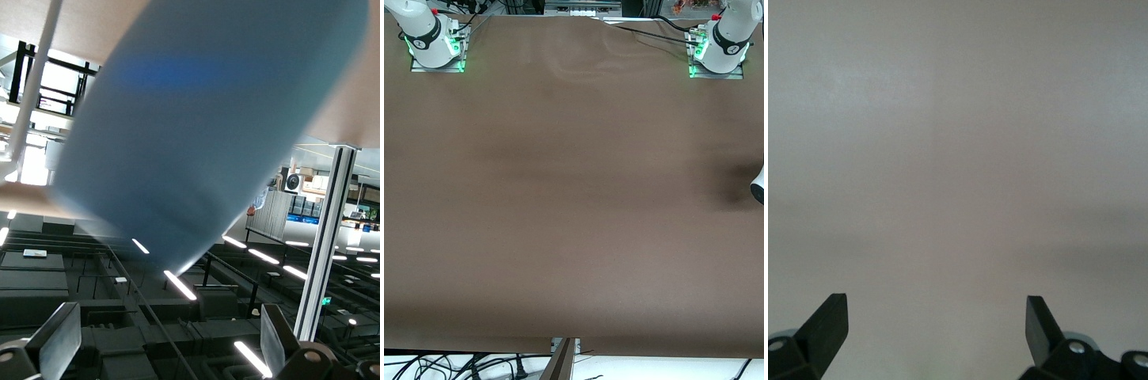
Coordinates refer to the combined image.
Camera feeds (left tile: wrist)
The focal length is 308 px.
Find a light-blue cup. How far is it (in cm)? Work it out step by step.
Position in the image: (197, 127)
Edges: (120, 40), (286, 152)
Size in the image = sqrt((286 - 120)**2 + (152 - 40)**2) = 200 px
Real size ~ 7.7 cm
Distance = focal length * real size / size in the image = 308 * 7.7 / 200 = 11.9 cm
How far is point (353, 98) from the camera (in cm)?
40.6
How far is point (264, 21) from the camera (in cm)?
11.5
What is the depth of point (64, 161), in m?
0.102
